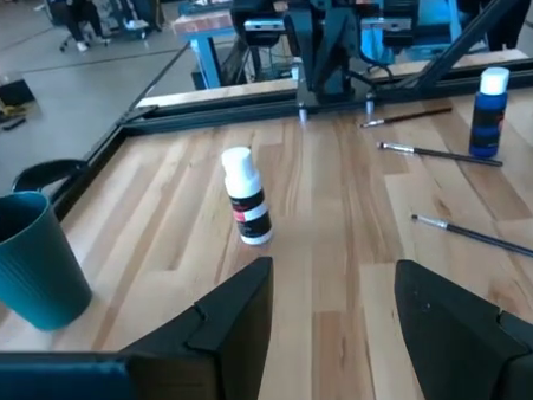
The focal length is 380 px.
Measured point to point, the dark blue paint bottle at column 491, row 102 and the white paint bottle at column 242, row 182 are 11 inches apart.
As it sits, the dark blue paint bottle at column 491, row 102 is 4 inches tall.
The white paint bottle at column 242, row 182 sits 14 inches from the camera.
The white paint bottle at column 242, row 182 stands 4 inches high.
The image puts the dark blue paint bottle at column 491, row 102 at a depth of 17 inches.
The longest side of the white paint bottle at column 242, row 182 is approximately 4 inches.
